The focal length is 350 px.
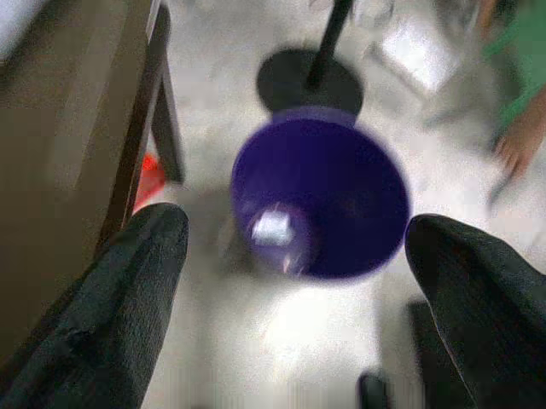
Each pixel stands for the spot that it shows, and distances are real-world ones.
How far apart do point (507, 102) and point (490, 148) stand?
0.186m

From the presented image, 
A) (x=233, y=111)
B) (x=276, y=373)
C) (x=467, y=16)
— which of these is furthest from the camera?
(x=467, y=16)

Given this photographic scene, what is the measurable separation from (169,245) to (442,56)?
3.695 feet

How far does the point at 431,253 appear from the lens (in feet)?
0.293

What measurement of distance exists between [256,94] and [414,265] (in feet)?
2.710

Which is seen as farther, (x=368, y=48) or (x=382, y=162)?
(x=368, y=48)

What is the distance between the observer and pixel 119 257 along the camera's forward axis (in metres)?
0.069

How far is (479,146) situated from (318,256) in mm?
566

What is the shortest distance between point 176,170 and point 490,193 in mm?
781

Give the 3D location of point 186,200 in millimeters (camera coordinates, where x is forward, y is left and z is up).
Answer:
(754, 189, 8)

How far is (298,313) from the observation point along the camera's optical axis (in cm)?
72.2

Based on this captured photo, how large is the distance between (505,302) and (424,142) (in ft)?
3.051

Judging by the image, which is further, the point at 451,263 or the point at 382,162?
the point at 382,162

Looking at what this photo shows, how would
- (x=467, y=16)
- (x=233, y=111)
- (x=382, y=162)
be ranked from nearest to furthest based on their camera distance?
(x=382, y=162) → (x=233, y=111) → (x=467, y=16)

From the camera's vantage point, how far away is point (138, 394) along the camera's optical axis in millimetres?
73

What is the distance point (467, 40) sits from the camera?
1.061m

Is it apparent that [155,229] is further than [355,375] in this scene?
No

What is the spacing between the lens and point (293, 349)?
69.6 cm

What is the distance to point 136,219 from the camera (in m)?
0.086

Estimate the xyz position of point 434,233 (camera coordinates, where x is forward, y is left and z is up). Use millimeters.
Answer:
(88, -41, -7)

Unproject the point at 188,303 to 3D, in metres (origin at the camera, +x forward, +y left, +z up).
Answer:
(0.688, 0.169, -0.197)

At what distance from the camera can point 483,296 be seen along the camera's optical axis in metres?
0.068

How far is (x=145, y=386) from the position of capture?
7.6 cm
